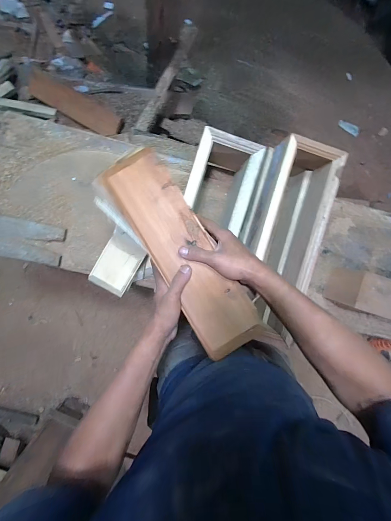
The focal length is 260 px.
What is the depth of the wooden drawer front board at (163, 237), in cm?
45.5
